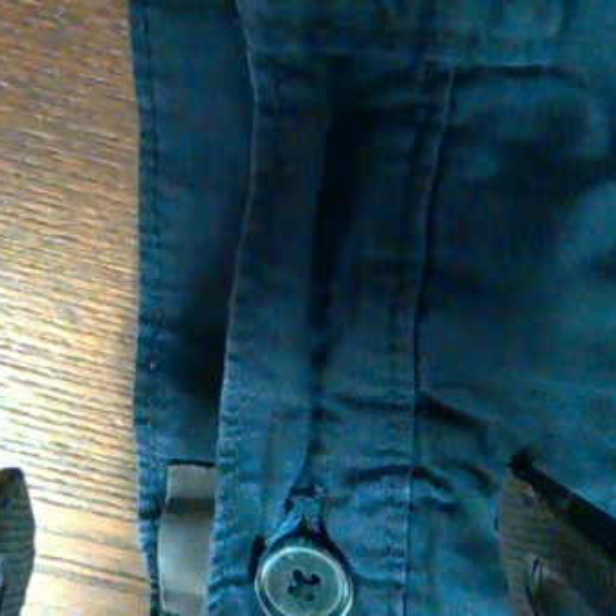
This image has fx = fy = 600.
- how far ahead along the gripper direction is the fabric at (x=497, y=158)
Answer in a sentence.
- Depth-wise, along the approach, the fabric at (x=497, y=158) lies in front of the fingers by 25 mm.
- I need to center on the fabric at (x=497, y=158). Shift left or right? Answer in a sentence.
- Relative to the end effector, the fabric at (x=497, y=158) falls on the right.
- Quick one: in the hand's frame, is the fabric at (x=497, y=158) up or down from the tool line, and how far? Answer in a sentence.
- The up/down move of the end effector in its own frame that lines it up with the fabric at (x=497, y=158) is 49 mm up.
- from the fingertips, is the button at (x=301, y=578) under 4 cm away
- Yep
